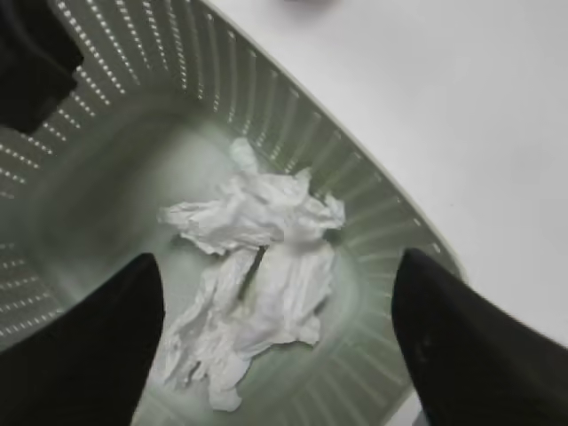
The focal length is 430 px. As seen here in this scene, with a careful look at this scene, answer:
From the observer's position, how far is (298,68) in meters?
0.278

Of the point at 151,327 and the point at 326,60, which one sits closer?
the point at 151,327

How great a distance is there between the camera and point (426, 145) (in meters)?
0.264

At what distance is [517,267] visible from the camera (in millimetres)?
246

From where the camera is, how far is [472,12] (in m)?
0.287

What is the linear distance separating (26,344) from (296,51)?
24.2 centimetres

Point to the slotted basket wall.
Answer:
[373, 204]

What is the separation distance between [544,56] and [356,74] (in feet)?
0.392

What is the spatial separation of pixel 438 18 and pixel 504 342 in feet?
0.853

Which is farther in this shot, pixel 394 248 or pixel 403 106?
pixel 403 106

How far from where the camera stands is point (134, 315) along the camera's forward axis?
99 millimetres

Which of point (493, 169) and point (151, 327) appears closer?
point (151, 327)

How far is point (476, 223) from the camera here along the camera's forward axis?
252 millimetres

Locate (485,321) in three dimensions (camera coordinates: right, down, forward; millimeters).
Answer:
(38, 24, 84)

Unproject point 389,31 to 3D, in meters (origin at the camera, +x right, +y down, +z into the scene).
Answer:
(0.067, -0.107, 0.284)

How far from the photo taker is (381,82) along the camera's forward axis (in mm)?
275

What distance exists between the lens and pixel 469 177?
25.9 centimetres

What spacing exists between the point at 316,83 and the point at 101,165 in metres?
0.141
